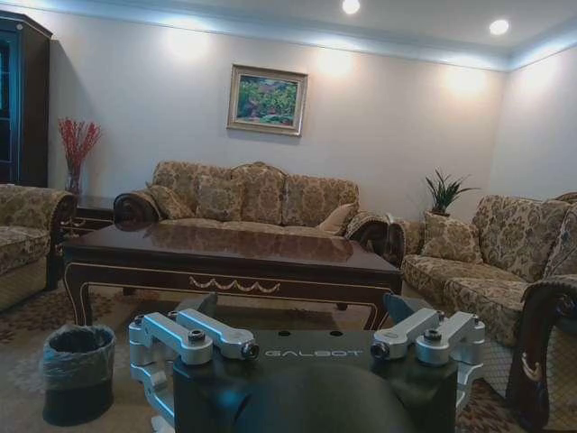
Q: As seen in the photo, which lies farther from the camera: the bin seen at x=77, y=370 or the table seen at x=226, y=248?
A: I think the table.
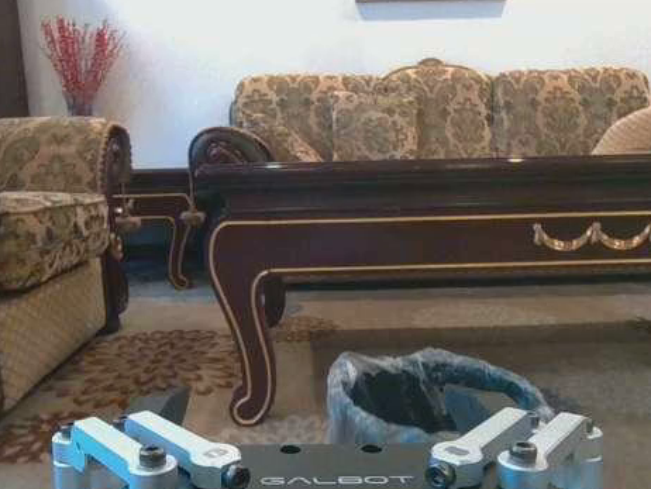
Q: As seen in the photo, which lies farther from the camera: the spot at pixel x=389, y=73 or the beige flower-patterned carpet seen at x=513, y=326?
A: I think the spot at pixel x=389, y=73.
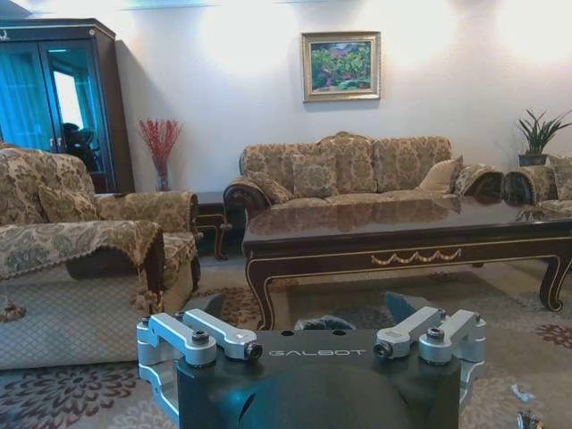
Q: As seen in the photo, which lies farther from the camera: the table seen at x=402, y=236 or the white scrap seen at x=520, y=393?
A: I think the table.
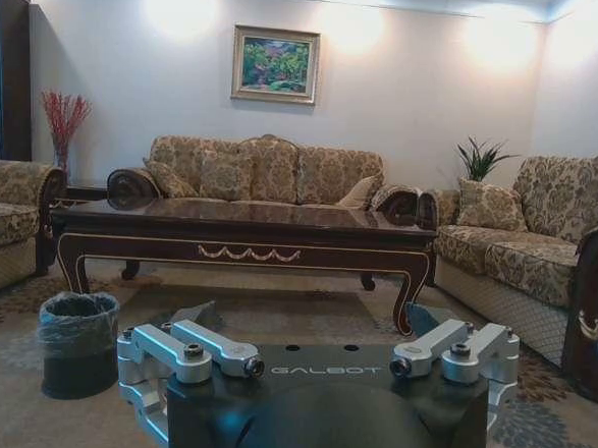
Q: As seen in the photo, which lies farther from the camera: the spot at pixel x=497, y=224 or the table seen at x=247, y=217?
A: I think the spot at pixel x=497, y=224.
